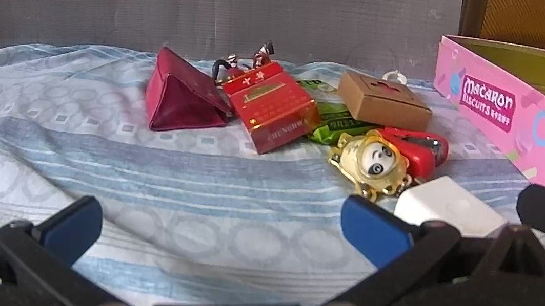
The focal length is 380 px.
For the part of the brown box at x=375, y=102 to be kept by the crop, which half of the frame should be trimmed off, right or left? Left.
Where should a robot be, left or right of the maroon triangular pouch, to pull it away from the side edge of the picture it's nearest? Right.
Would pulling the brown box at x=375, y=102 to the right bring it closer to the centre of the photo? No.
